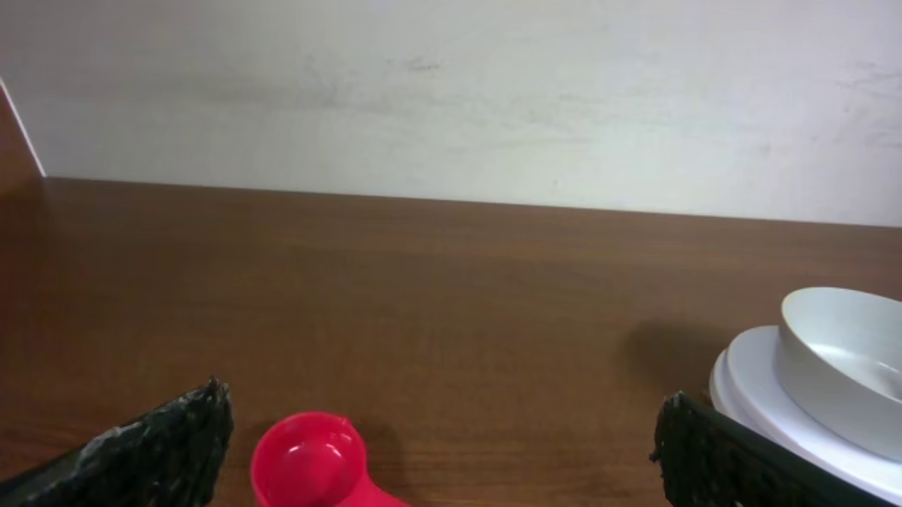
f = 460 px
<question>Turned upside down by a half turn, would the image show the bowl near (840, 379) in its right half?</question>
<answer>no</answer>
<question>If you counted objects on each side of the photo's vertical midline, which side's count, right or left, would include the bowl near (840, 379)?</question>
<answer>right</answer>
